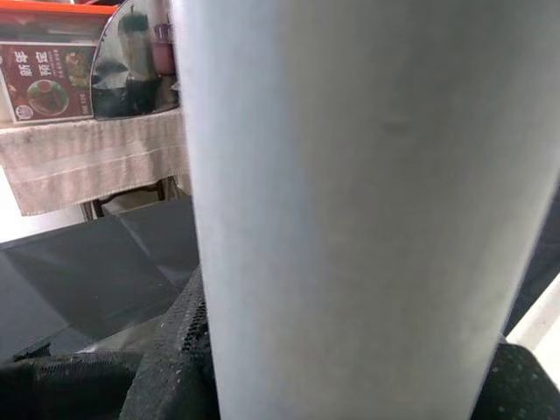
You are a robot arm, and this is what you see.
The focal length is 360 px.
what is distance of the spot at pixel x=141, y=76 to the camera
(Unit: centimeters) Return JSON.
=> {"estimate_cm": 77.1}
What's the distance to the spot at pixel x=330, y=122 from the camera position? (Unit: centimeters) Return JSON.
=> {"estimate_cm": 4.2}
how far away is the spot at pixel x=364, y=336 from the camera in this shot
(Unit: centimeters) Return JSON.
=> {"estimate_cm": 5.3}
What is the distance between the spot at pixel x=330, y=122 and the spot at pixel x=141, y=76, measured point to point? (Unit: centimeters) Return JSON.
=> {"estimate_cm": 83.7}
